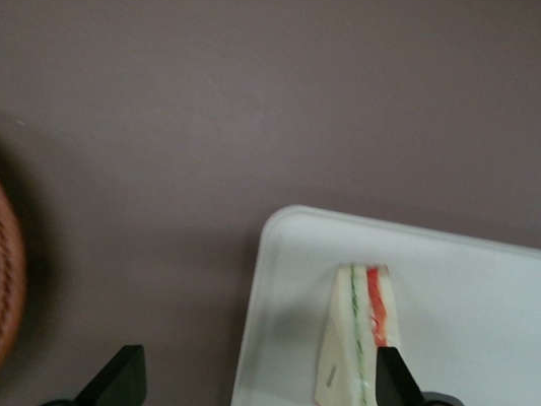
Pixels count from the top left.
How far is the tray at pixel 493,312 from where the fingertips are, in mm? 319 mm
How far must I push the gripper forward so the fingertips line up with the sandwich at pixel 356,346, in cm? 15.0 cm
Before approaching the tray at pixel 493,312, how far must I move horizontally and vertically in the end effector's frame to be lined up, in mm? Right 216 mm, down 73 mm
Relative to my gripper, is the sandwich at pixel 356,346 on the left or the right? Right
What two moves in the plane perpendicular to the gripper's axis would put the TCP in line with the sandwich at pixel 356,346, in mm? Right 66 mm, down 73 mm
